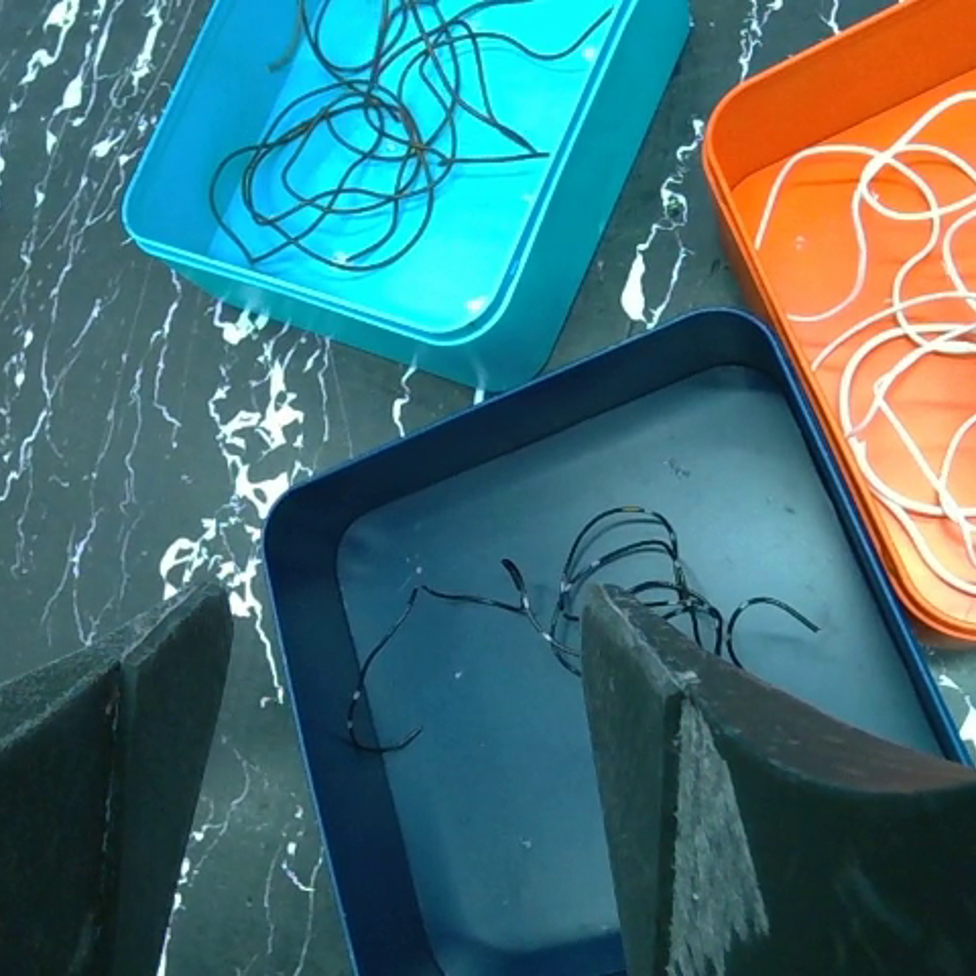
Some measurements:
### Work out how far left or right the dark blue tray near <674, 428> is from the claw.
92 mm to the right

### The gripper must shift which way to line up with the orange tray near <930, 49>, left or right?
right

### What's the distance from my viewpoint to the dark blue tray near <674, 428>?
317 mm

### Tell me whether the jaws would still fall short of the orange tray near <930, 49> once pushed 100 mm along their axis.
yep

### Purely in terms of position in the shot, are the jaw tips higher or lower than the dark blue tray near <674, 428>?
lower

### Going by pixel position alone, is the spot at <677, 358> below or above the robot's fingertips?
above

